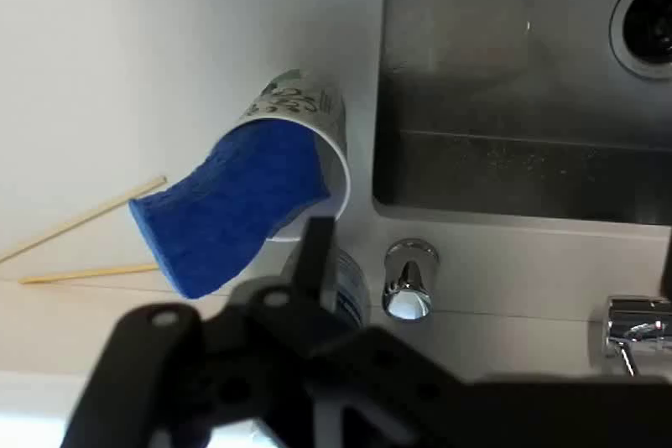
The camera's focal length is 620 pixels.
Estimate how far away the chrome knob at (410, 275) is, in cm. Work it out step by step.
True span ≈ 7.0 cm
Endpoints: (407, 321), (413, 239)
Span in pixels = √((413 - 407)² + (321 - 239)²) = 82 px
Distance = focal length · true span / span in pixels = 620 · 7.0 / 82 = 52.9 cm
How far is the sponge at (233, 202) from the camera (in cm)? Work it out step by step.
True span ≈ 11.2 cm
Endpoints: (155, 258), (315, 145)
Span in pixels = √((315 - 155)² + (258 - 145)²) = 196 px
Distance = focal length · true span / span in pixels = 620 · 11.2 / 196 = 35.4 cm
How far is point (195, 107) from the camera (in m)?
0.466
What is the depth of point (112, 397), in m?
0.089
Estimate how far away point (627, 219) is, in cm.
52.9
